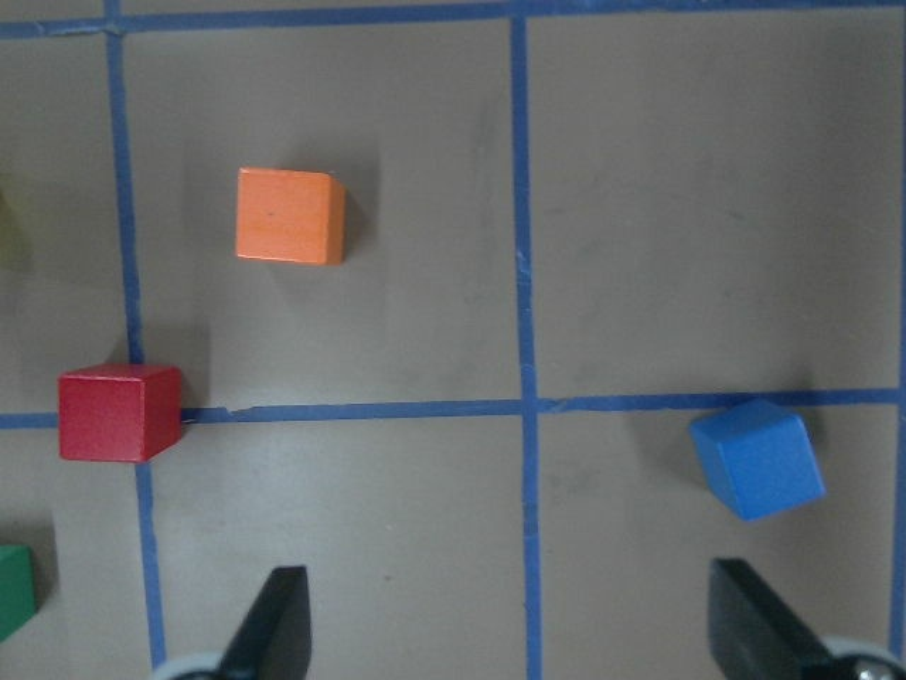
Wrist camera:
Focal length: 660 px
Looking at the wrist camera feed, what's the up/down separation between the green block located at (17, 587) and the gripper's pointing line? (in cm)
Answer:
Down 12.4 cm
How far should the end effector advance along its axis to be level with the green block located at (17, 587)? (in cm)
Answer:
23.7 cm
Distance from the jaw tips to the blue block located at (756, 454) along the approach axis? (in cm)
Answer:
20.2 cm
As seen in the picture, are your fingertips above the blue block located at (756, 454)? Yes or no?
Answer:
No
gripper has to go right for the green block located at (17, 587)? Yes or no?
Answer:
No
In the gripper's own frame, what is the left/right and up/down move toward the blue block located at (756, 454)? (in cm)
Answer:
Right 15.4 cm; down 2.8 cm
